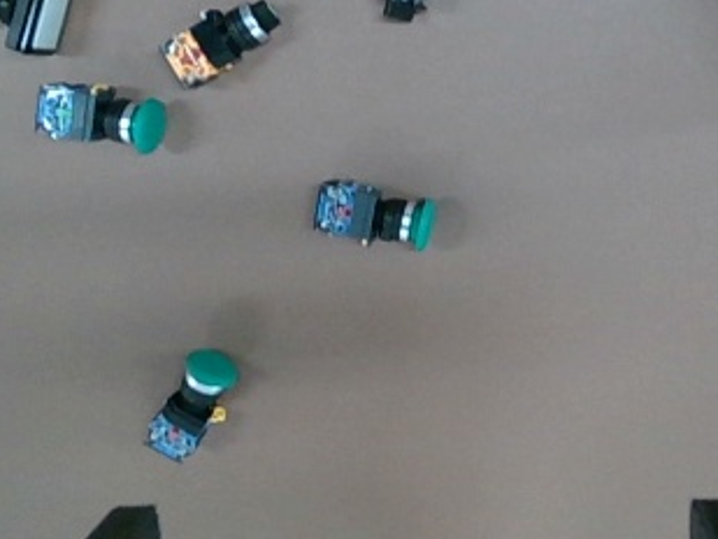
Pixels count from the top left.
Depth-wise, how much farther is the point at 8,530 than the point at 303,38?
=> The gap is 13.5 cm.
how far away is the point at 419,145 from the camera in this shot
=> Depth: 62.6 cm.
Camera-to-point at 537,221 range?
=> Maybe 62.7 cm.
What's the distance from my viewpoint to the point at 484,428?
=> It's 67.4 cm away.
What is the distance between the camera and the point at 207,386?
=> Close to 66.1 cm.
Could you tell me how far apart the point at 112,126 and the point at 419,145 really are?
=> 20.7 cm or so.
